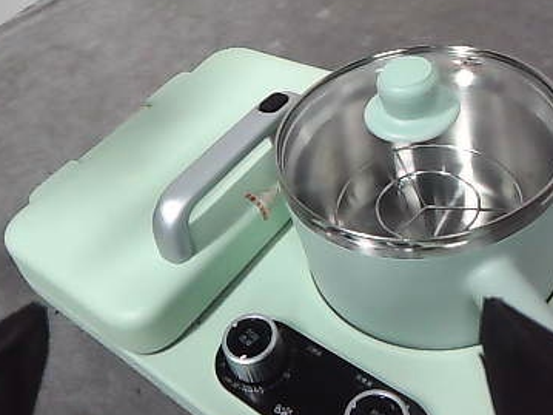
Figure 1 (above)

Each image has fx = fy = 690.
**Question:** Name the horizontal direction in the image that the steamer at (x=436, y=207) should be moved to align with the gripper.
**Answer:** left

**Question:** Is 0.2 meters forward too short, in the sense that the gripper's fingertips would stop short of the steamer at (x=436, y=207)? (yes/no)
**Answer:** yes

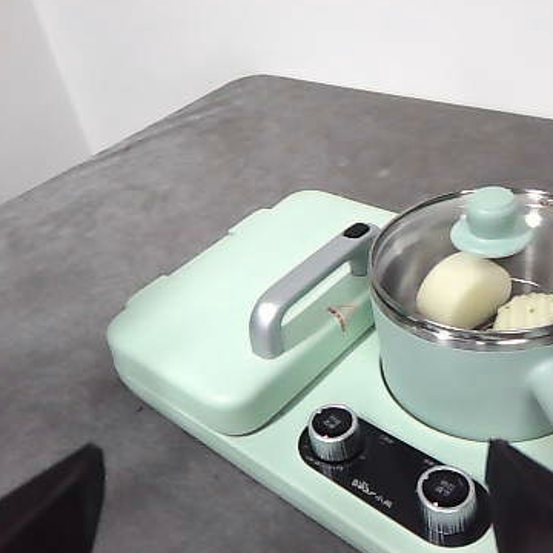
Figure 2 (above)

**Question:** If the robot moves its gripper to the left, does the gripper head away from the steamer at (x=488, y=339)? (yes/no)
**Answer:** yes

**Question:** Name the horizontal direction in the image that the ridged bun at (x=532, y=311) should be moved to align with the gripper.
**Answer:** left

